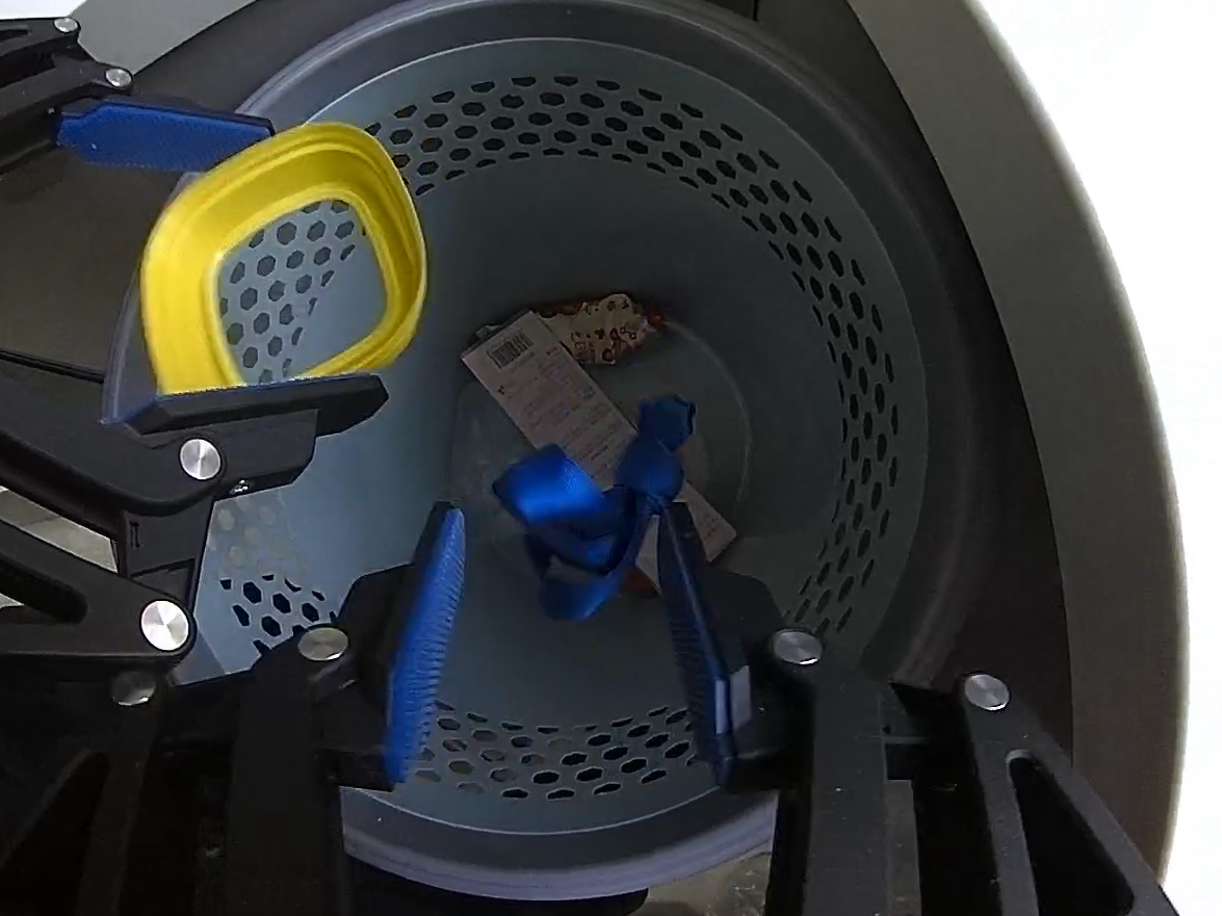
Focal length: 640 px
If the robot picked up the barcoded paper slip, it would carry it to the grey perforated trash basket at x=856, y=251 by moving it to the right in the frame.
In the frame, the yellow square lid relative to the grey perforated trash basket at x=856, y=251 is on the left.
versus the barcoded paper slip, the grey perforated trash basket at x=856, y=251 in camera depth: closer
